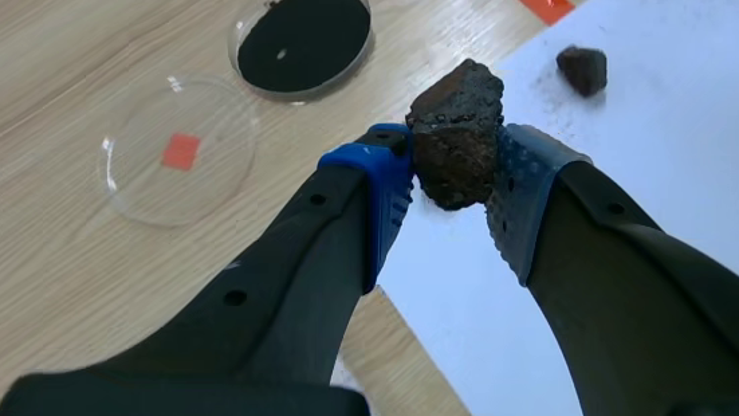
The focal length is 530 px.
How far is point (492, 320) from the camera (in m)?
0.236
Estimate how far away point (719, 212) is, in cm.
24.1
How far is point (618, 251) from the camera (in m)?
0.091
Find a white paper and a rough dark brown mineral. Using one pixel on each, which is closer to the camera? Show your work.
White paper: at (700, 126), depth ~ 25.9 cm
Rough dark brown mineral: at (456, 117), depth ~ 13.6 cm
Depths: 13.6 < 25.9
Closer: rough dark brown mineral
